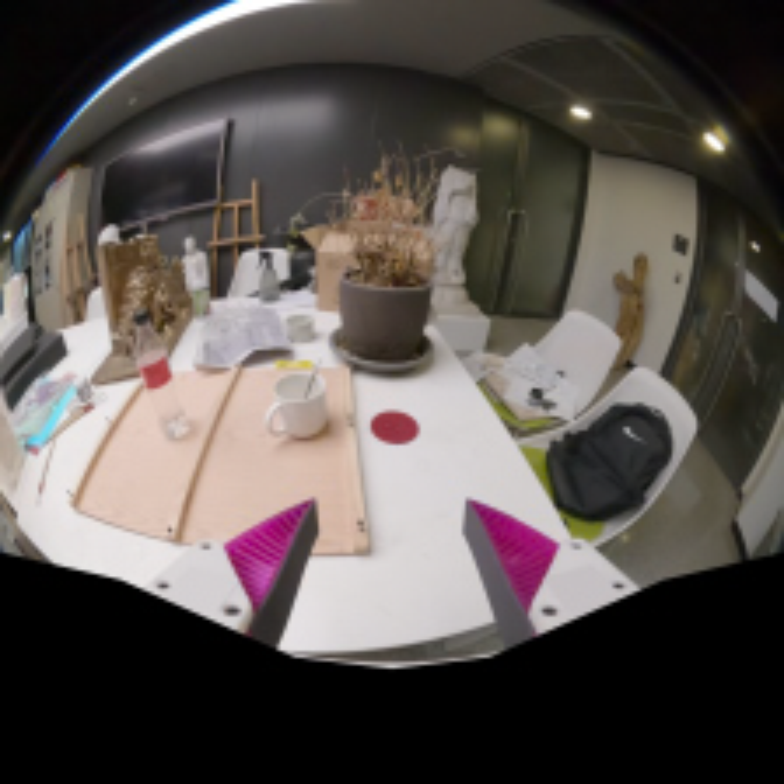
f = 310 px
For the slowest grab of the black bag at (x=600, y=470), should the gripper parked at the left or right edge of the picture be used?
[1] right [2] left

[2]

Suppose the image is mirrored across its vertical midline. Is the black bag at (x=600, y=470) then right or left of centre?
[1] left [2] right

[1]

